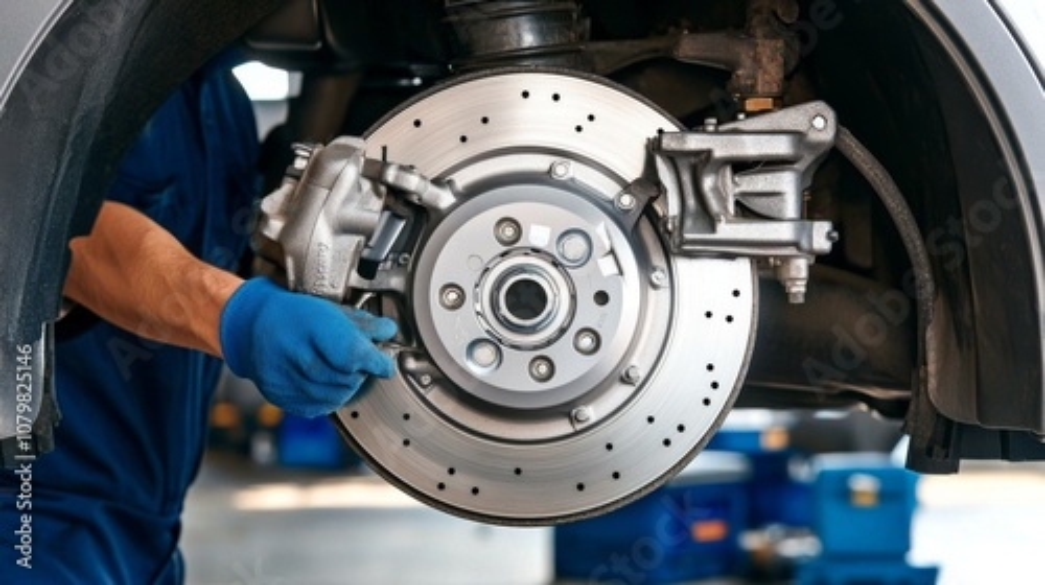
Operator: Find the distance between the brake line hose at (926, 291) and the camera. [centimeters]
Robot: Depth: 195 centimetres.
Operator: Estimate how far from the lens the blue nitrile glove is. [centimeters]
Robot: 185 centimetres, roughly.
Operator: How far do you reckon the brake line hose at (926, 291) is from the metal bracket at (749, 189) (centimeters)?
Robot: 18 centimetres
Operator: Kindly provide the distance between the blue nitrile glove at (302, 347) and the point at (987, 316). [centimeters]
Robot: Around 53 centimetres, point to point.
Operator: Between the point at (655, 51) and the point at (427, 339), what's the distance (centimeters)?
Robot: roughly 33 centimetres
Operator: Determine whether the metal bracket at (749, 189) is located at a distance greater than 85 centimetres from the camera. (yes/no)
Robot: yes
